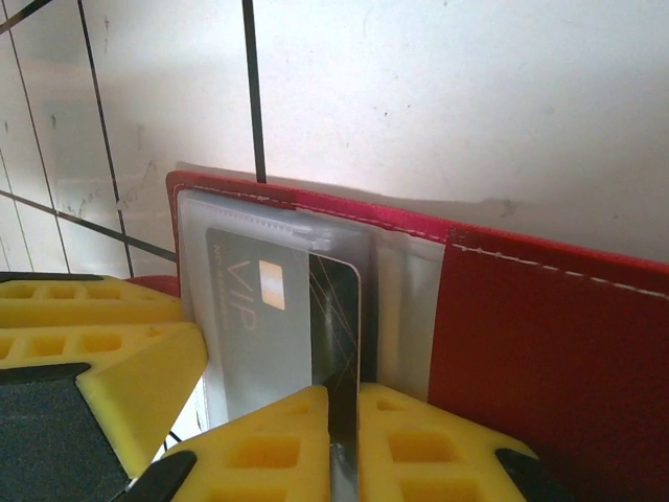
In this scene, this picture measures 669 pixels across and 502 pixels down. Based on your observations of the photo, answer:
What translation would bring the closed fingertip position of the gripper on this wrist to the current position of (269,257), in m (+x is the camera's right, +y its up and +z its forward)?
(-0.018, 0.034, 0.006)

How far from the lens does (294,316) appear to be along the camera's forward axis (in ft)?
0.321

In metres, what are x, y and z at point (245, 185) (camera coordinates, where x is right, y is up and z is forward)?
(-0.024, 0.019, 0.110)

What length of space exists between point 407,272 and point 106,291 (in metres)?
0.107

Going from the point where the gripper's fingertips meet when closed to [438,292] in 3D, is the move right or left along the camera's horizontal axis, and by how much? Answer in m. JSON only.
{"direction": "right", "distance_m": 0.017}

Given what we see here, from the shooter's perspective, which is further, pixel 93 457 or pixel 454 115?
pixel 93 457

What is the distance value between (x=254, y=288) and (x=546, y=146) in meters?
0.073

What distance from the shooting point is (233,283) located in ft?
0.367

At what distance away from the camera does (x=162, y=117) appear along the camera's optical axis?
0.135 metres

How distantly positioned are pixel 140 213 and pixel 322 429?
0.130 m

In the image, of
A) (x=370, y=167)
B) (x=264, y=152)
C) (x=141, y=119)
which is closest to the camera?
(x=370, y=167)

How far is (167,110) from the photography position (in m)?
0.131

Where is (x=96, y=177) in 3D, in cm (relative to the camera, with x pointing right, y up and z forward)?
(-10.8, 3.6, 18.6)

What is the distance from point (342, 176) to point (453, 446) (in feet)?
0.184

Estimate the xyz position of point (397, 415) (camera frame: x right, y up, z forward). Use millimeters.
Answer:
(11, -29, 74)

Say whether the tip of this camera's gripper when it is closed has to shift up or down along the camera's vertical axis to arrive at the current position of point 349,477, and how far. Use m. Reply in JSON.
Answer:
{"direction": "down", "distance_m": 0.018}

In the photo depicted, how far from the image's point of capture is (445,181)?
74 millimetres

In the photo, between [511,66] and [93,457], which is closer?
[511,66]

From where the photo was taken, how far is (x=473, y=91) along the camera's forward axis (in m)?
0.067

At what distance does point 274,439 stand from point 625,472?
0.180 ft

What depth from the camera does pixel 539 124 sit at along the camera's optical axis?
0.202 feet

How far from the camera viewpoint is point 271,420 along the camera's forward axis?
0.073m

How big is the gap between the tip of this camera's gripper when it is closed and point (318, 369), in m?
0.010

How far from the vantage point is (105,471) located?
4.01 inches

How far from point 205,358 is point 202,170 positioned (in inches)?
2.29

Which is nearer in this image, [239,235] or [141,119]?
[239,235]

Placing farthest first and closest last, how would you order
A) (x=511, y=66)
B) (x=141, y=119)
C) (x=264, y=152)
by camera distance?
(x=141, y=119) > (x=264, y=152) > (x=511, y=66)
